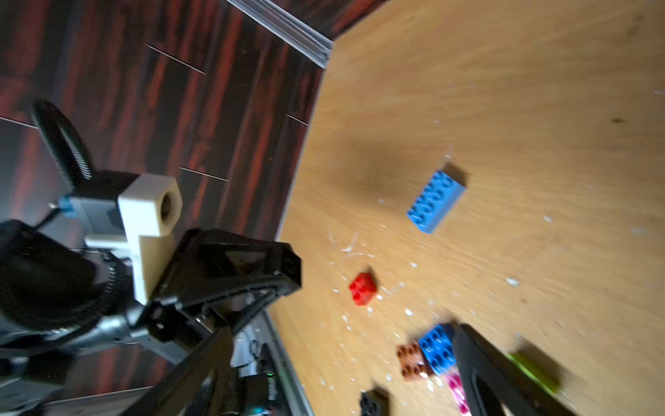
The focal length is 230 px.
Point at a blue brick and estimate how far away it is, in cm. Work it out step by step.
Location: (440, 195)
Endpoints: (417, 226), (452, 179)
Size in the image = √((452 - 417)² + (226 - 179)²) = 59 px
Real size ≈ 6.1 cm
Depth = focal length · real size / size in the image = 230 · 6.1 / 59 = 23.8 cm
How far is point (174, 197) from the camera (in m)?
0.16
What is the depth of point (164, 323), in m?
0.17
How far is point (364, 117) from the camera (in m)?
0.43
